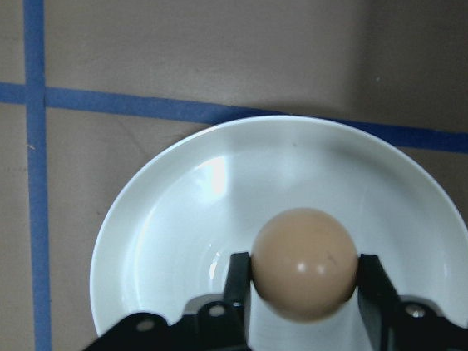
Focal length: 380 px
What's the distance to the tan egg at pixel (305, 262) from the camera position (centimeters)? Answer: 13.0 cm
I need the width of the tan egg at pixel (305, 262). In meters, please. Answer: 0.040 m
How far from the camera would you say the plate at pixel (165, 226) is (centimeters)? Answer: 19.3 cm
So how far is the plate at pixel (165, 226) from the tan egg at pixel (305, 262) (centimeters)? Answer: 9.0 cm
